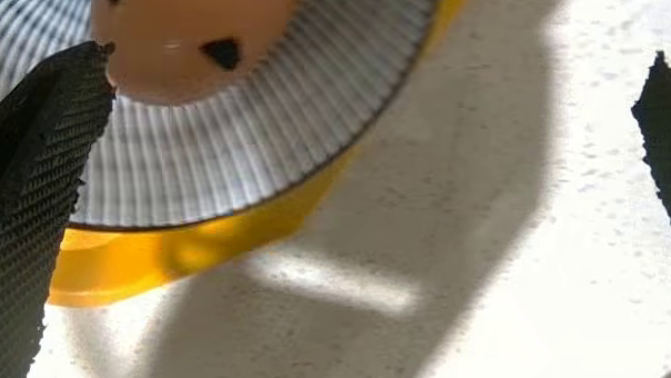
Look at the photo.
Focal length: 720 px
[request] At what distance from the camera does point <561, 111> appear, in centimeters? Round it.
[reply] About 24 cm
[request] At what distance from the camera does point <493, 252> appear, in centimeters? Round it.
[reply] About 27 cm
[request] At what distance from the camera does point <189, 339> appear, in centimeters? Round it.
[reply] About 28 cm
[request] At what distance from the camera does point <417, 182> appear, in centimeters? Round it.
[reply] About 25 cm
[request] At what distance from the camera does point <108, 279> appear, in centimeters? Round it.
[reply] About 24 cm
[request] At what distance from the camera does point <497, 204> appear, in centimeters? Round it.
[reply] About 26 cm
